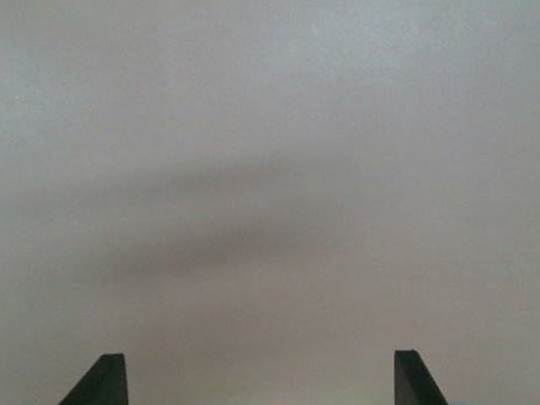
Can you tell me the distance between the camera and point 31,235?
0.66 metres

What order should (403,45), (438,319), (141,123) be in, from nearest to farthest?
(403,45) < (141,123) < (438,319)

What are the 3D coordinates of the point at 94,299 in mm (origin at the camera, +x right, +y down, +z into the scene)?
(-257, 143, 682)

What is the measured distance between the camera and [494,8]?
55.6 cm

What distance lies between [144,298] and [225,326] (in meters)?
0.13

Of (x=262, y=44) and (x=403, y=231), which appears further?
(x=403, y=231)

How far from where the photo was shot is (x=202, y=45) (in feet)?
1.93

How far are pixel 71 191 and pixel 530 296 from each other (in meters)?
0.67

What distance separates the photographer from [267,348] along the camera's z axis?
2.249ft

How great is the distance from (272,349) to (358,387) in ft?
0.48

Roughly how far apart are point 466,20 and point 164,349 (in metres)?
0.62

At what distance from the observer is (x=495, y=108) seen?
0.58 meters

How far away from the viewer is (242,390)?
27.74 inches

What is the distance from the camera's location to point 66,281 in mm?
676

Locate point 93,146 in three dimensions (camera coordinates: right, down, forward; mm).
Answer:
(-240, -77, 628)

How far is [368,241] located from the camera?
0.64 m

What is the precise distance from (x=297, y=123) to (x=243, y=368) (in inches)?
14.76

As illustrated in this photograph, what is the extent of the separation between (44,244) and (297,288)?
0.37 metres

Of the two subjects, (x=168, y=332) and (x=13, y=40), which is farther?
(x=168, y=332)

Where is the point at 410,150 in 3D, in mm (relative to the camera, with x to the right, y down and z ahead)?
(190, -70, 605)

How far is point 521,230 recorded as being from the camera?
622 millimetres

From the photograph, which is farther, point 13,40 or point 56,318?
point 56,318

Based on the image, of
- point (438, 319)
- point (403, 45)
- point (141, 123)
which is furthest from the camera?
point (438, 319)
